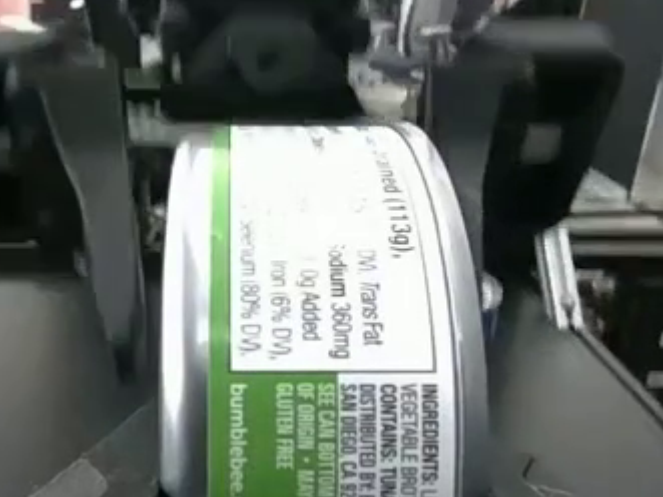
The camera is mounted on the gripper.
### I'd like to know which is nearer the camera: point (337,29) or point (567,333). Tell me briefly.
Going with point (337,29).

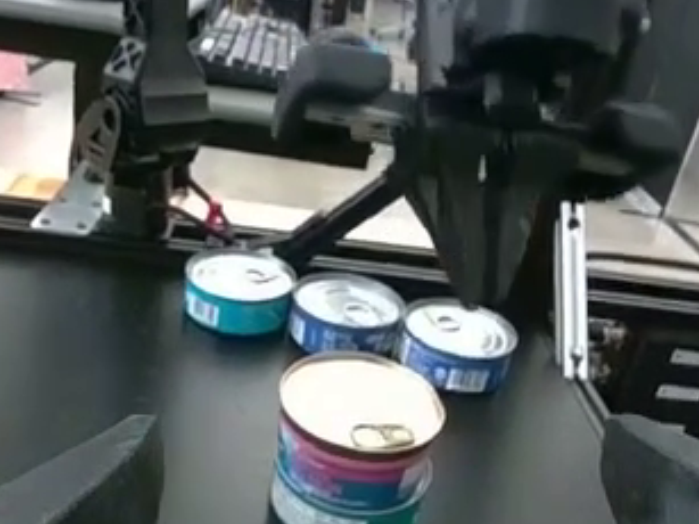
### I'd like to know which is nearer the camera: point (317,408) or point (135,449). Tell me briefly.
Going with point (135,449).

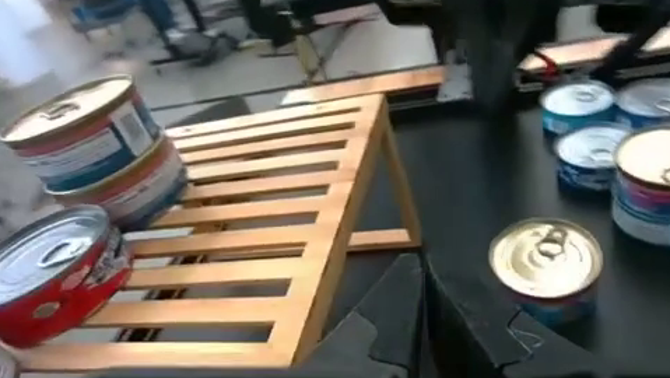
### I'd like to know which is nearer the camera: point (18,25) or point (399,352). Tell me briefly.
Going with point (399,352).

